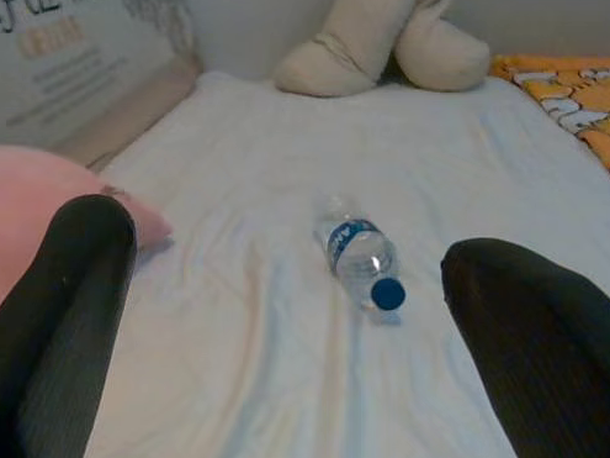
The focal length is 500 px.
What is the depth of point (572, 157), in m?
0.758
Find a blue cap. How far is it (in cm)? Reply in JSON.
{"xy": [388, 294], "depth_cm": 44.9}
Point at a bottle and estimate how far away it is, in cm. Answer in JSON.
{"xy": [359, 253], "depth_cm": 49.0}
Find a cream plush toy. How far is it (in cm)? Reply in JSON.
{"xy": [392, 4], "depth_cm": 107.2}
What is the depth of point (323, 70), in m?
1.112
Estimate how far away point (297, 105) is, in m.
1.072
